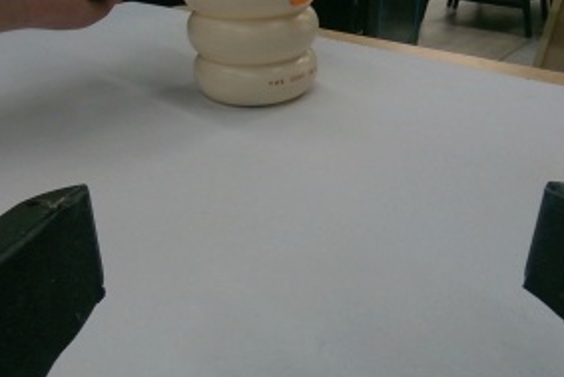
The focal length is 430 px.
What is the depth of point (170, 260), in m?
0.203
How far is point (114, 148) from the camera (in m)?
0.295
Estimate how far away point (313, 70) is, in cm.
34.9
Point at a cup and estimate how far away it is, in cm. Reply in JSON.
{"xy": [254, 34], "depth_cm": 30.6}
